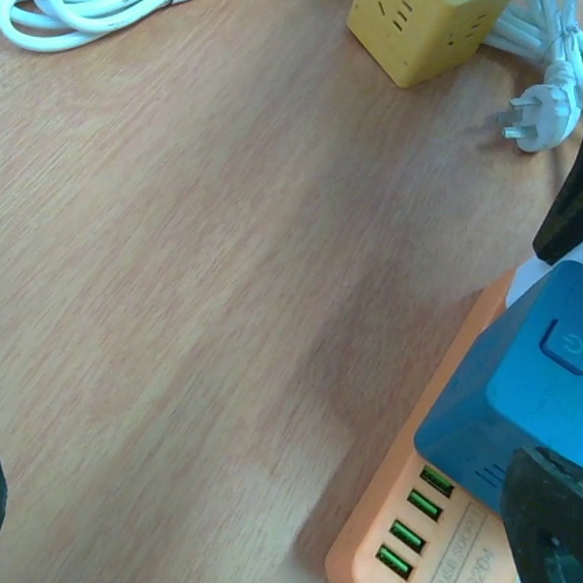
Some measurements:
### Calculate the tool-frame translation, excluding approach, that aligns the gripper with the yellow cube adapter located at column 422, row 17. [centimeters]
Right 8.4 cm; up 7.8 cm.

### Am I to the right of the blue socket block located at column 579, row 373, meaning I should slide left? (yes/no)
No.

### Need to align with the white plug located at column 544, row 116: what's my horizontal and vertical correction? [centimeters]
Right 15.0 cm; up 3.1 cm.

